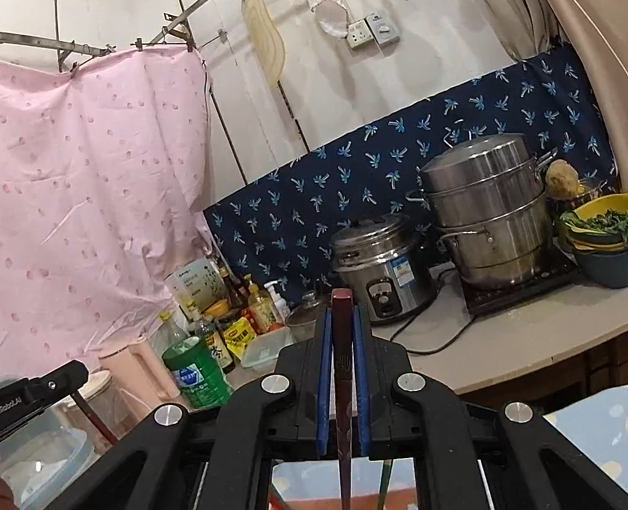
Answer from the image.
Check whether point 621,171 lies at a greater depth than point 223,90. no
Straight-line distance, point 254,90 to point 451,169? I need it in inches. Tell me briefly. distance from point 254,90 to point 451,169 is roughly 34.6 inches
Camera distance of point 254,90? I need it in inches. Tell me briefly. The depth of point 254,90 is 47.6 inches.
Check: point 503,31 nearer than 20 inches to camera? no
